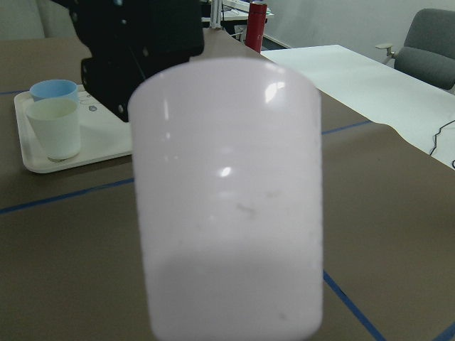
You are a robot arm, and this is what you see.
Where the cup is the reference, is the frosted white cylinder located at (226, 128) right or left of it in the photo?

right

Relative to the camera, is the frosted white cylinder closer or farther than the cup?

closer

